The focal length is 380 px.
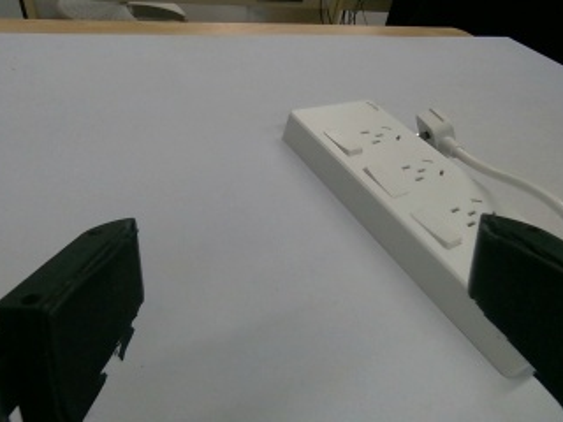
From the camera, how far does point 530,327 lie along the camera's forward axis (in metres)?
0.08

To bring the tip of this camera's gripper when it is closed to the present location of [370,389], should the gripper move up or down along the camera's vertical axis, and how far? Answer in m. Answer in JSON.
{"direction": "down", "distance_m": 0.072}

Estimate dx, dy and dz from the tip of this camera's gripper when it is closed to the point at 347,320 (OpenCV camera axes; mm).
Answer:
(27, 49, 80)

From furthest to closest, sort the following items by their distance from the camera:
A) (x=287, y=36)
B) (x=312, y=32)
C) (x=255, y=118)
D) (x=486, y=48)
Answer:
1. (x=486, y=48)
2. (x=312, y=32)
3. (x=287, y=36)
4. (x=255, y=118)

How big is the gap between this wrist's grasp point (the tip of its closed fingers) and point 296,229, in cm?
12.0

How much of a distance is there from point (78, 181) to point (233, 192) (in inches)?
3.71

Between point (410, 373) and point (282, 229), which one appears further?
point (282, 229)

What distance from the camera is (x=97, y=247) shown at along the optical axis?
7.5 centimetres

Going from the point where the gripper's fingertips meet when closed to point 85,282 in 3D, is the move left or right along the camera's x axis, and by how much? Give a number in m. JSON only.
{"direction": "left", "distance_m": 0.040}

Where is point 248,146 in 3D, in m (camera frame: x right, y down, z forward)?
(-0.025, -0.048, 0.286)

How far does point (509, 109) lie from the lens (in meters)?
0.44

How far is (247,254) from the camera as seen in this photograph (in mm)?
210

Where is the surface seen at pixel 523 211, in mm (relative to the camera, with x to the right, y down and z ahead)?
(183, 1, 295)

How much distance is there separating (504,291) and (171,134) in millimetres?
244

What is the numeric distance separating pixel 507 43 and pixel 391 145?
0.55 metres

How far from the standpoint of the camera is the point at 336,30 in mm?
591

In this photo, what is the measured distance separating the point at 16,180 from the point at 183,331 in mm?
140

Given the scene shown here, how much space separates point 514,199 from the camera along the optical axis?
1.005ft

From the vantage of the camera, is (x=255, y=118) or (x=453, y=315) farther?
(x=255, y=118)

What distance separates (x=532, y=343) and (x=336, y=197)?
0.614 feet

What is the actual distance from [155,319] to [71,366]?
114 mm

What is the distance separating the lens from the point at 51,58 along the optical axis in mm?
324

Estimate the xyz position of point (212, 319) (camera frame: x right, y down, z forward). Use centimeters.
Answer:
(-3.3, 5.1, 17.7)

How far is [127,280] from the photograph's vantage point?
81 mm

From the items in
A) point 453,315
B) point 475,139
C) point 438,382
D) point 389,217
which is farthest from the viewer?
point 475,139

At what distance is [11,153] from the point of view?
0.753ft
